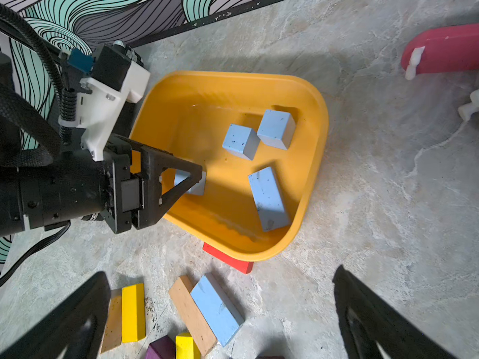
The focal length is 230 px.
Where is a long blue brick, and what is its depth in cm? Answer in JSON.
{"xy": [268, 200], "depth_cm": 24.1}
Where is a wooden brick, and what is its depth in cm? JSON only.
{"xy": [191, 312], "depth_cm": 25.5}
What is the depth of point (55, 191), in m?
0.174
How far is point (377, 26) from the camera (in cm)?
25.3
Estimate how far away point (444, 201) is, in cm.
18.7
